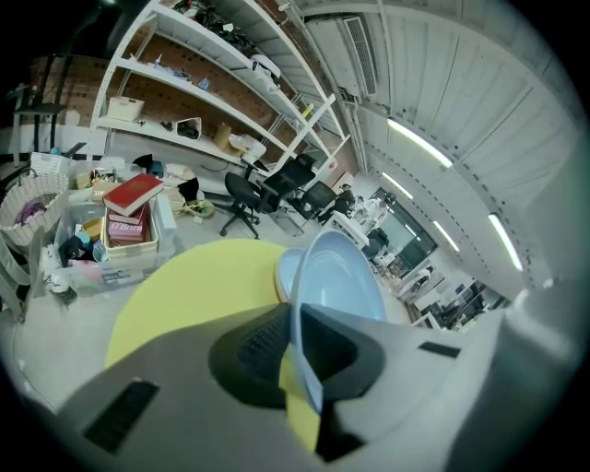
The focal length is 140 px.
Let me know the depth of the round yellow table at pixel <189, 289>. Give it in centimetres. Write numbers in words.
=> sixteen centimetres
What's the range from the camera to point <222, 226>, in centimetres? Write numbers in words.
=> one hundred thirty-six centimetres
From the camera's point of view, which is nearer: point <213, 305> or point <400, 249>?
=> point <213, 305>
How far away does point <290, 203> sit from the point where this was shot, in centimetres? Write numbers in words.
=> two hundred fourteen centimetres
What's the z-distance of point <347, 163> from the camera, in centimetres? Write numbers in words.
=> four hundred twenty-seven centimetres
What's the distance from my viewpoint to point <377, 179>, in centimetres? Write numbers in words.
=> four hundred seventy-four centimetres
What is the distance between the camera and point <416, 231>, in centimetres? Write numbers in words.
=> four hundred twenty-three centimetres
